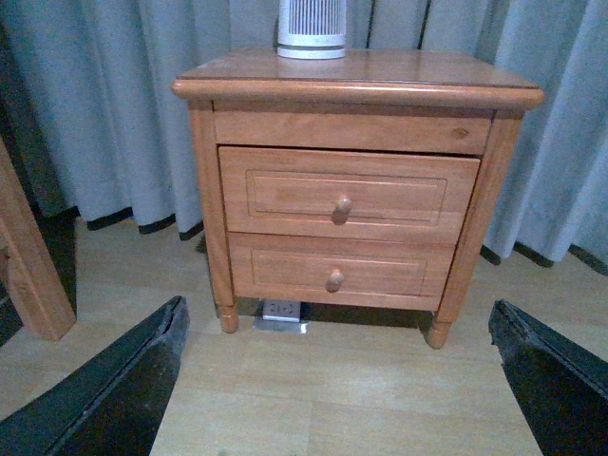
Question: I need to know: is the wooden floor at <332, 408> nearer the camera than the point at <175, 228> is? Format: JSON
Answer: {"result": true}

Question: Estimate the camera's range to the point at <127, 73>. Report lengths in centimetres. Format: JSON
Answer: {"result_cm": 80.9}

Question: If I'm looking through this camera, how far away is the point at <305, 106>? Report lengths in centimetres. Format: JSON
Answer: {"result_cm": 48.6}

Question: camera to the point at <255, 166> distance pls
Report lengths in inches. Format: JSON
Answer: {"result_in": 21.2}

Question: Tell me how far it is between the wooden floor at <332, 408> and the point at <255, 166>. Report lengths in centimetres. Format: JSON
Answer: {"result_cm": 41.5}

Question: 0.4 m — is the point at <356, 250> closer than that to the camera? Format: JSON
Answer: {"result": false}

